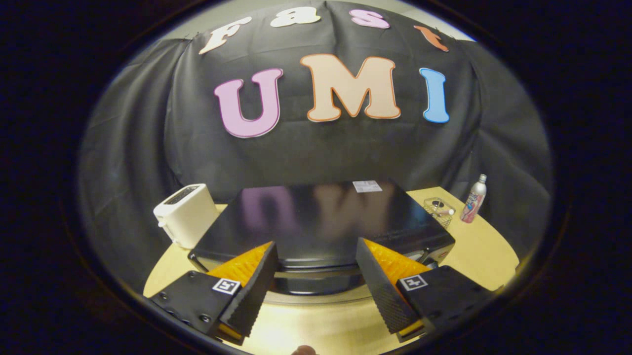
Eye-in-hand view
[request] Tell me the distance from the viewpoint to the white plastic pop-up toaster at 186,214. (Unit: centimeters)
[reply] Roughly 31 centimeters from the viewpoint.
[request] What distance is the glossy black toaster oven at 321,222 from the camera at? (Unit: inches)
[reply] Estimated at 8 inches.
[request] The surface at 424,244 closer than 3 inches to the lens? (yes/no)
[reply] no
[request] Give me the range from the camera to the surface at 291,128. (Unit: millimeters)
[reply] Somewhere near 526 millimeters.
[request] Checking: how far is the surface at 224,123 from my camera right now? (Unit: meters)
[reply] 0.51 meters or so.
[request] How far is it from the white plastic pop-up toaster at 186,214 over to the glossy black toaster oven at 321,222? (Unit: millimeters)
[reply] It's about 381 millimeters.
